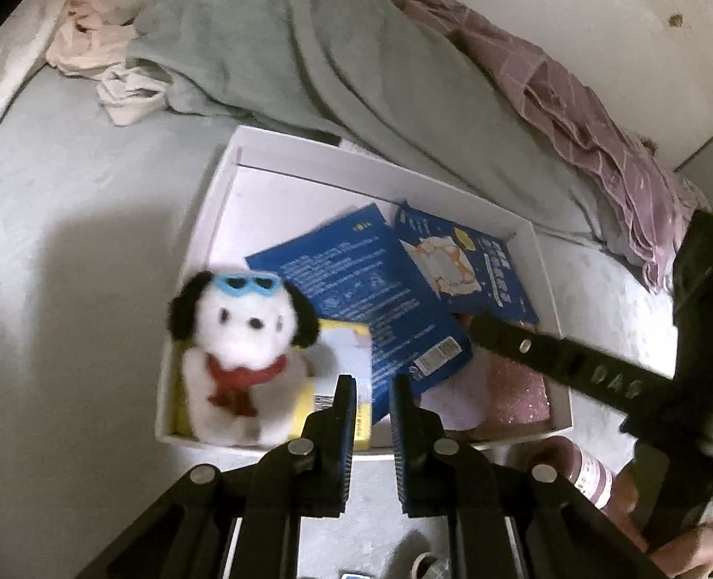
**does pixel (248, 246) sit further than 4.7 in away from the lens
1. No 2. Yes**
2

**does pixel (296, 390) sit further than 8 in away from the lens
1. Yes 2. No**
2

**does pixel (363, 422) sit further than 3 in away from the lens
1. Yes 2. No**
1

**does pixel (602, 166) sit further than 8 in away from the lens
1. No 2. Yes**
2

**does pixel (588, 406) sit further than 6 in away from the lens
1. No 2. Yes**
2

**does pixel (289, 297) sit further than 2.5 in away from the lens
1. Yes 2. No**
1

